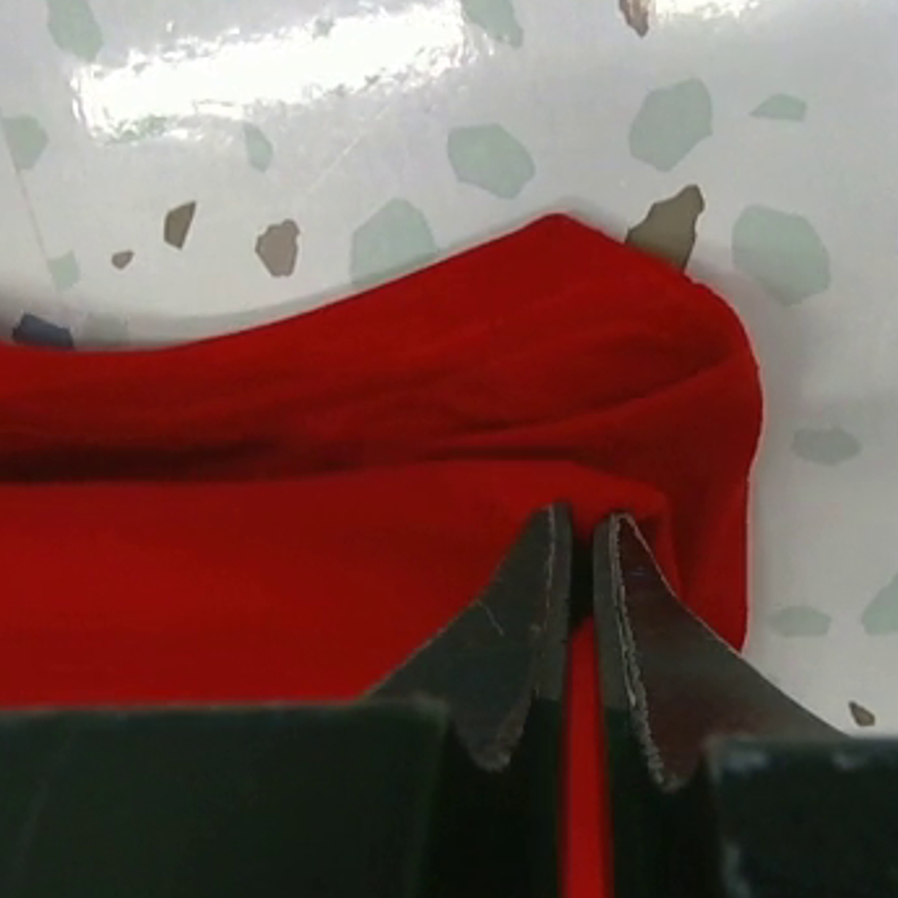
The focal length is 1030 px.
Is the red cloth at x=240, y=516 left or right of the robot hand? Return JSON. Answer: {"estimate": "left"}
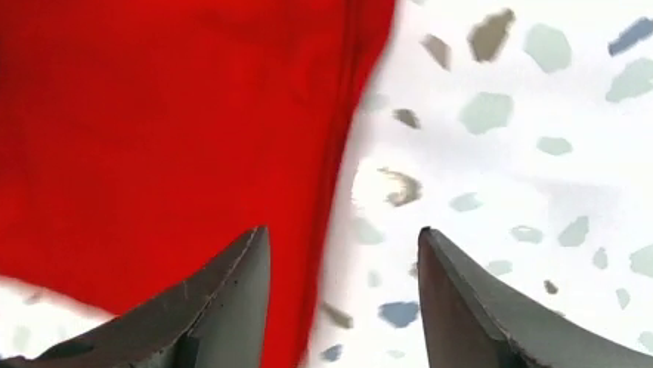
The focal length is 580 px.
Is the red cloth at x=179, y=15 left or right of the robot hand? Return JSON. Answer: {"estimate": "left"}
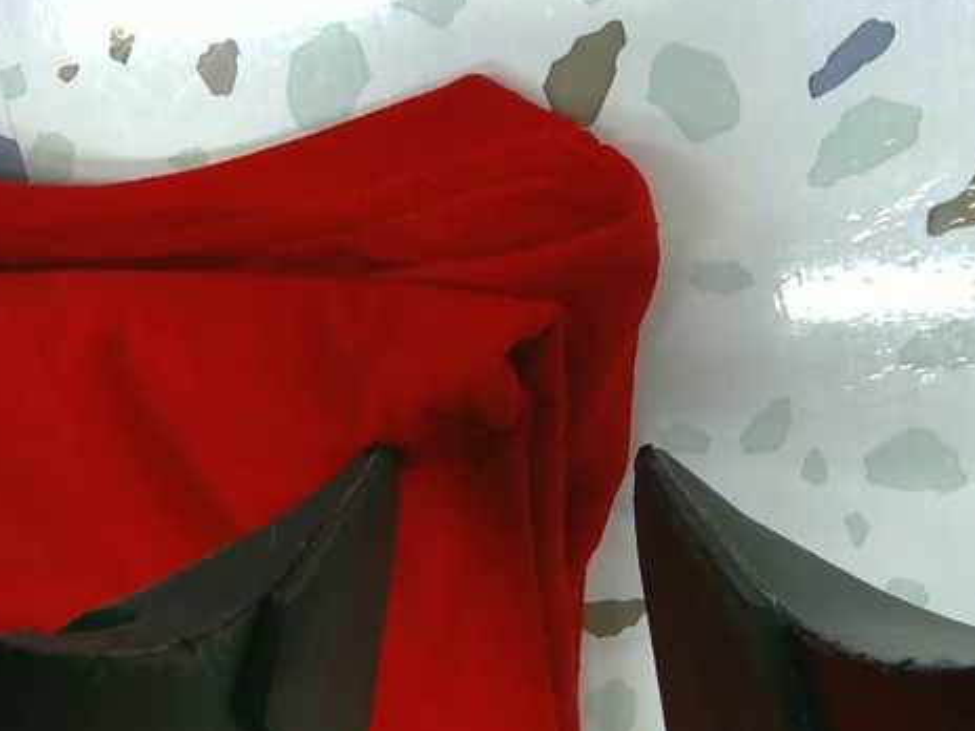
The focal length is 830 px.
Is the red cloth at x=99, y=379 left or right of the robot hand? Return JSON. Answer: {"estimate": "left"}
